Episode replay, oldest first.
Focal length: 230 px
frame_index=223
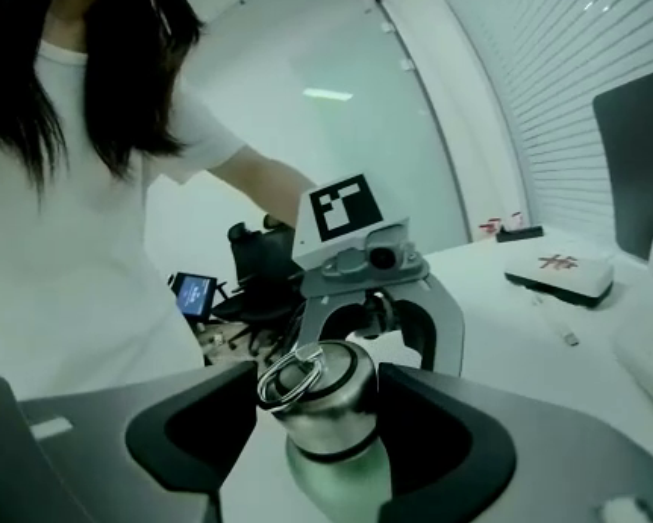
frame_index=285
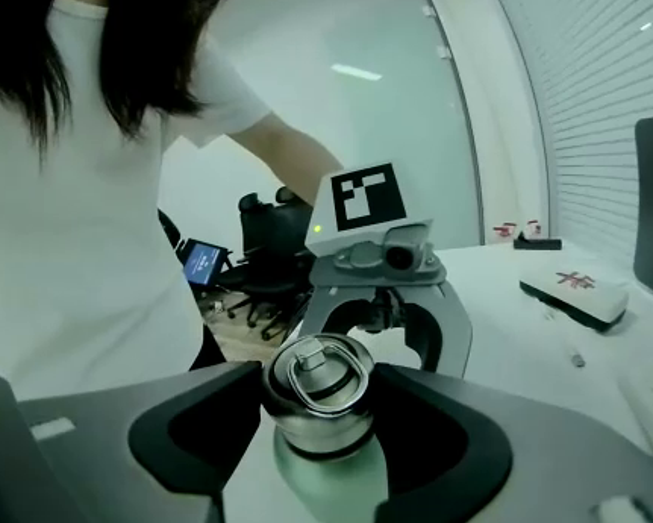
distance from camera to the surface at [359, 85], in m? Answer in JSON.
{"value_m": 1.34}
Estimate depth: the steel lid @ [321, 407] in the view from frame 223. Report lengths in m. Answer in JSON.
{"value_m": 0.08}
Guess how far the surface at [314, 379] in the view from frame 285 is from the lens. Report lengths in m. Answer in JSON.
{"value_m": 0.08}
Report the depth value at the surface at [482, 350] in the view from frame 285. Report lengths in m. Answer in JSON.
{"value_m": 0.23}
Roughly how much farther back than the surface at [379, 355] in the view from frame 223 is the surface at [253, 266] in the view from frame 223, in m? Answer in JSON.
{"value_m": 1.72}
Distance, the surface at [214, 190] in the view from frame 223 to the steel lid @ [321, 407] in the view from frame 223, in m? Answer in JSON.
{"value_m": 2.48}
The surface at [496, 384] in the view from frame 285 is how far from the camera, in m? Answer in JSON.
{"value_m": 0.18}
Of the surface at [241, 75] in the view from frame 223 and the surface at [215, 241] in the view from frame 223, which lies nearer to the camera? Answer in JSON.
{"value": "surface at [241, 75] in the view from frame 223"}
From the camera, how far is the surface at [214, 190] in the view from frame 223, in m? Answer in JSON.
{"value_m": 2.13}
